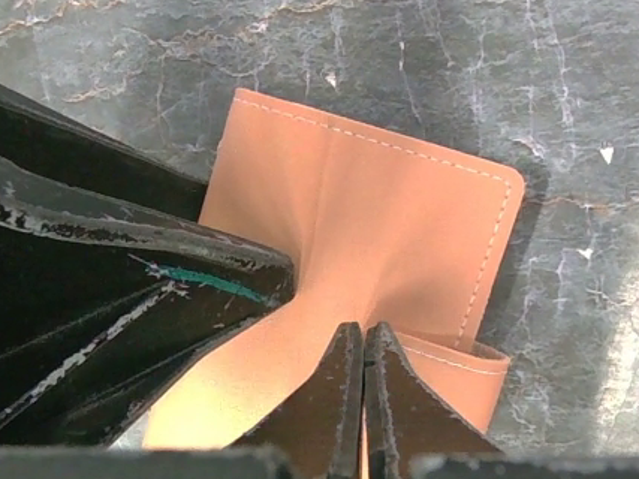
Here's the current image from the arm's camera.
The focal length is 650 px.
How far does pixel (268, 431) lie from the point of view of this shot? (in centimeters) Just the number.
8.6
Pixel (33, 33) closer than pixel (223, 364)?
no
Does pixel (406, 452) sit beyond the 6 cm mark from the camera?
yes
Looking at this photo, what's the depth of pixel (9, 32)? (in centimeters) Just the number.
20.8
